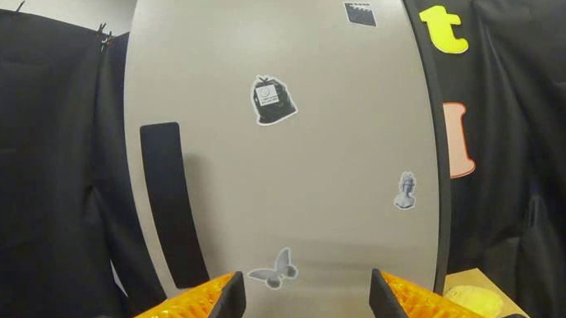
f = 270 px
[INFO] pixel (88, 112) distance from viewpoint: 33.0 inches
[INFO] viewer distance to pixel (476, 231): 30.1 inches
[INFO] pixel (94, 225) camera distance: 31.8 inches
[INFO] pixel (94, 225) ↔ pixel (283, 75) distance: 39.6 inches
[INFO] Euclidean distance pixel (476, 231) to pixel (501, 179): 9.8 inches
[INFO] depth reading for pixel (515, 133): 27.3 inches
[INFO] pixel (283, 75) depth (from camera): 10.9 inches
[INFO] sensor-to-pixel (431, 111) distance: 11.7 inches
